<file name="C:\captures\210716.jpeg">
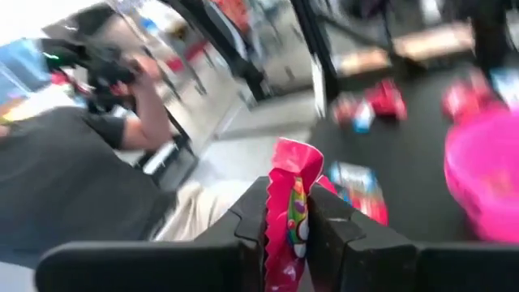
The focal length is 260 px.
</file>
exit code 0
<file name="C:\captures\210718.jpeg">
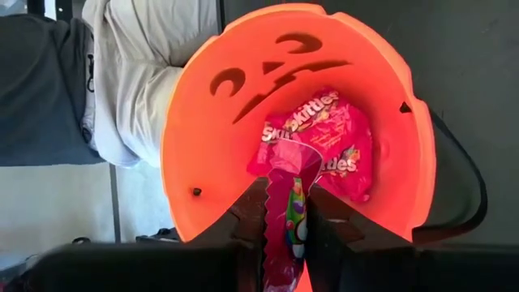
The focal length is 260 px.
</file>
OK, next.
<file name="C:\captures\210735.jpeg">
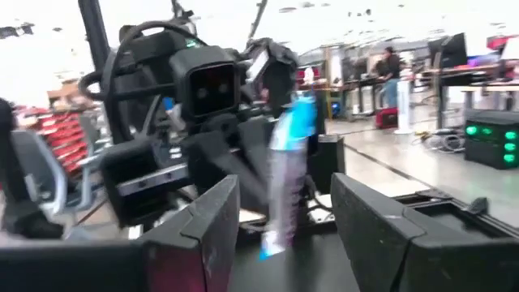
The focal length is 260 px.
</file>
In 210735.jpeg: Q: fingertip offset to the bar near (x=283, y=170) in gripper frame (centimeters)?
left by 0.0 centimetres, up by 0.6 centimetres, forward by 0.5 centimetres
